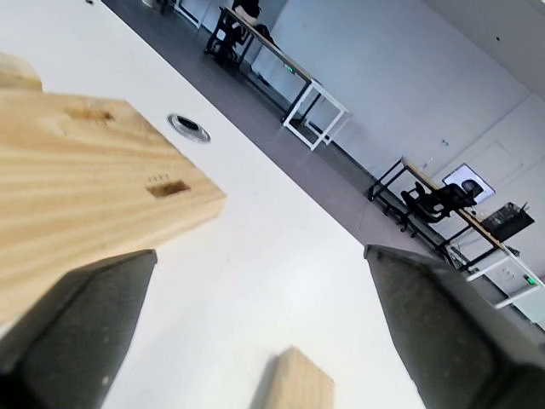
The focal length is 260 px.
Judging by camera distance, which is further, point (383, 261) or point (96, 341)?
point (383, 261)

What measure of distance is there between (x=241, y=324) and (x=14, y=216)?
148 mm

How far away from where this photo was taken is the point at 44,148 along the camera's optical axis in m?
0.176

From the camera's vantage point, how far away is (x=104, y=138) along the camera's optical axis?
218mm

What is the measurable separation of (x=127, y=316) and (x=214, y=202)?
0.177m

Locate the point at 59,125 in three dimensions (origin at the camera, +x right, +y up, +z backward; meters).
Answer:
(-0.162, 0.076, -0.198)

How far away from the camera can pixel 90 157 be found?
0.639ft

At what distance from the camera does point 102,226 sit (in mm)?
163

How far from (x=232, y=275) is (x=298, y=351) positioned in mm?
76

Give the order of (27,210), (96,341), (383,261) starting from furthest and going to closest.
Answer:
(27,210) → (383,261) → (96,341)

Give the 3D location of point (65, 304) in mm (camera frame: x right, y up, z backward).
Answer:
(-43, -17, -54)

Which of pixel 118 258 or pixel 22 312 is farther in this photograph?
pixel 22 312

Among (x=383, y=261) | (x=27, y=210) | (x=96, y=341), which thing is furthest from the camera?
(x=27, y=210)

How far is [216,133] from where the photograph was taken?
384 mm

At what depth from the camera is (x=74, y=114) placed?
21.7 cm

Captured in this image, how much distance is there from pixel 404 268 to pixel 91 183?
197 millimetres

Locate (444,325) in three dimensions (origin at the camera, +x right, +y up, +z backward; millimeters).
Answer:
(41, -24, -61)

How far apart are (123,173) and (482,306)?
22.6 centimetres

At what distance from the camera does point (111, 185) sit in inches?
7.42

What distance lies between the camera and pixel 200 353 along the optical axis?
157 mm

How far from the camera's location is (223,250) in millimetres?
225

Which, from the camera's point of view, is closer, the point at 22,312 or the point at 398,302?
the point at 398,302

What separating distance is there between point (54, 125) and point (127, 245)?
0.119 m
